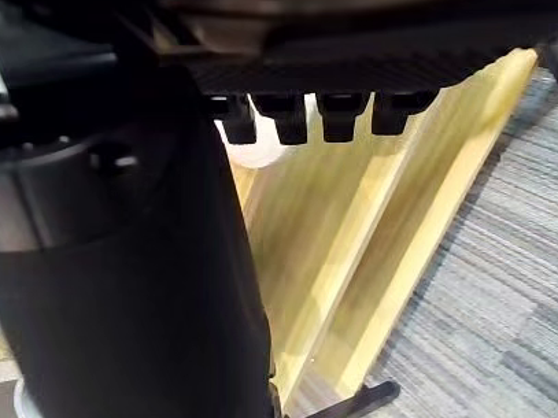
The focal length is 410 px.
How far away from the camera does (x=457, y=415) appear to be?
1.951ft

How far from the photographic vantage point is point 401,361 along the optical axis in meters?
0.66

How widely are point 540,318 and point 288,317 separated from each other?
1.123 feet

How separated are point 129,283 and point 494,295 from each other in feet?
2.03

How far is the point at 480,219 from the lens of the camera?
58.6cm

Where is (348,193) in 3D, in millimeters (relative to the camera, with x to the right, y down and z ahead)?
(69, -15, 406)

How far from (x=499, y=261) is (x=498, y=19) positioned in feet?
1.96

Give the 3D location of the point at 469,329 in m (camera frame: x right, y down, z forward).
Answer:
(0.275, 0.174, 0.588)

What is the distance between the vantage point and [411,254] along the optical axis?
552 millimetres

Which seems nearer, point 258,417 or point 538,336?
point 258,417

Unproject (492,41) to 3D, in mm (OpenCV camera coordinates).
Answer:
(28, -22, 52)

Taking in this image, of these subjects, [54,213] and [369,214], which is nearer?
[54,213]

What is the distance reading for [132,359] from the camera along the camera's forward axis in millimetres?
53

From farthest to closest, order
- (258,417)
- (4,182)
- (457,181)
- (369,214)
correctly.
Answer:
1. (457,181)
2. (369,214)
3. (258,417)
4. (4,182)

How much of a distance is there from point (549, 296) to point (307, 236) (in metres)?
0.34

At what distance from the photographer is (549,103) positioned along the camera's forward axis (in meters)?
0.53

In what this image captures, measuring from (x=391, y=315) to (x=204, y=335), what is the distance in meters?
0.56

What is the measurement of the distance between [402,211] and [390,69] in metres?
0.51

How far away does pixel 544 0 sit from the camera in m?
0.04

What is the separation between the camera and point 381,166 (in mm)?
388

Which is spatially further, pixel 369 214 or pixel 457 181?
pixel 457 181

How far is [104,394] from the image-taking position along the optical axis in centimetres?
5.3

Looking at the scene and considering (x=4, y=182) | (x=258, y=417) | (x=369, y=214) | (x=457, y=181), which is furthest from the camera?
(x=457, y=181)
